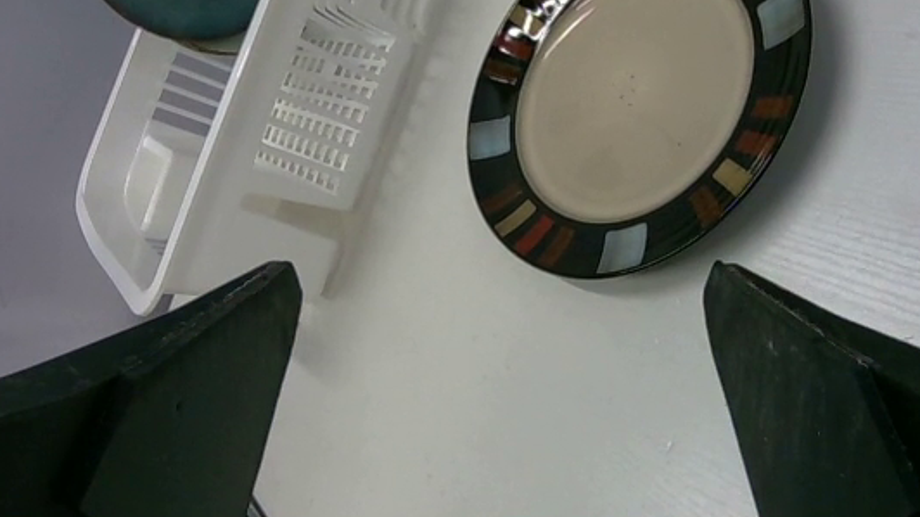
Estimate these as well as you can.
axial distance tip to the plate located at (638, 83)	8 inches
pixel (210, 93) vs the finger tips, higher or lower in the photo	Higher
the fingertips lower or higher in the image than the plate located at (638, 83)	Lower
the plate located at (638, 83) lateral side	Right
